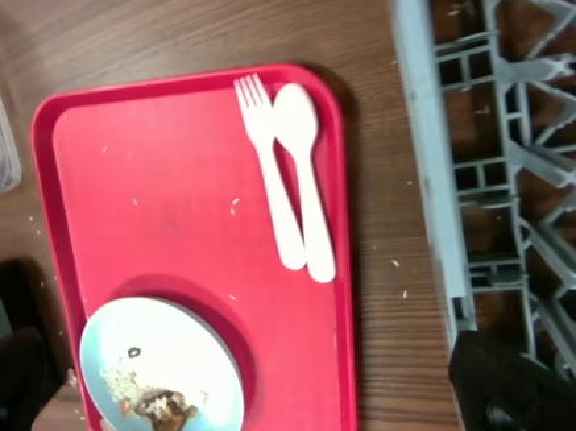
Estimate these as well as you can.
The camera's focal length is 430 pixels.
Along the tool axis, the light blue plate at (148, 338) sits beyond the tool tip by 25 cm.
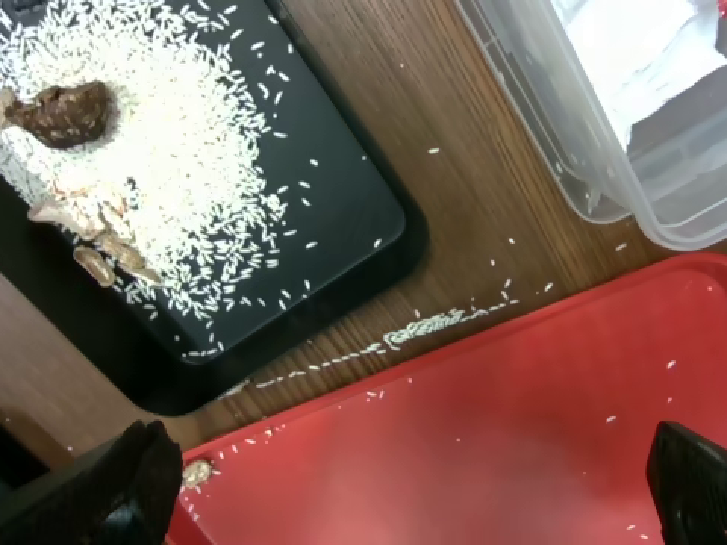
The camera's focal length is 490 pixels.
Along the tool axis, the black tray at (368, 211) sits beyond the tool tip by 19 cm.
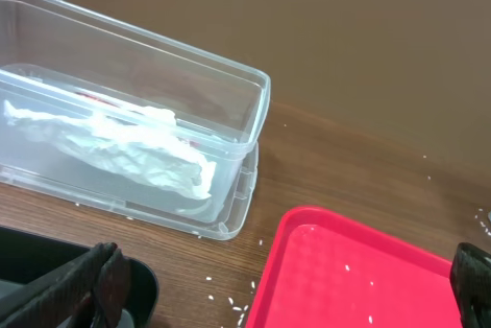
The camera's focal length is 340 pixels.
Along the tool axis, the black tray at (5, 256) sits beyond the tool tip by 9 cm.
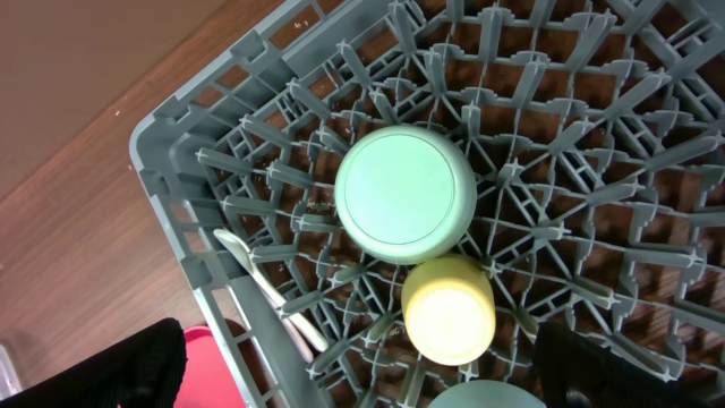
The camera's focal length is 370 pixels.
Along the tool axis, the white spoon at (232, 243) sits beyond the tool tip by 23 cm.
